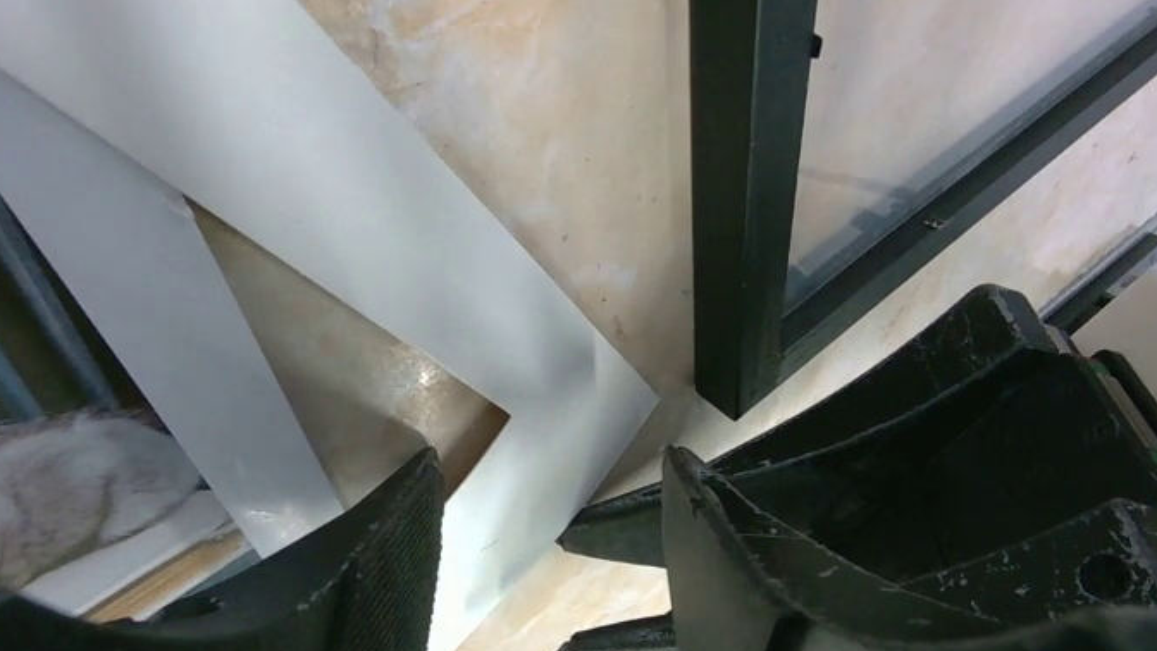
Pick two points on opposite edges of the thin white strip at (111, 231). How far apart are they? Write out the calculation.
True size ≈ 1.6 cm
Edge pixels: (57, 270), (170, 189)
Size in the image = √((170 − 57)² + (270 − 189)²) = 139 px
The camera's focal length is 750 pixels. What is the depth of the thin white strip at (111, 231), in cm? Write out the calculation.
Distance = focal length × true size ÷ size in the image = 750 × 1.6 ÷ 139 = 8.6 cm
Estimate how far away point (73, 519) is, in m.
0.104
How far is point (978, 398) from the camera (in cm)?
16.2
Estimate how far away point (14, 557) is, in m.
0.101
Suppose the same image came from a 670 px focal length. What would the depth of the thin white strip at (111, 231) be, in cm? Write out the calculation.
Distance = focal length × true size ÷ size in the image = 670 × 1.6 ÷ 139 = 7.7 cm
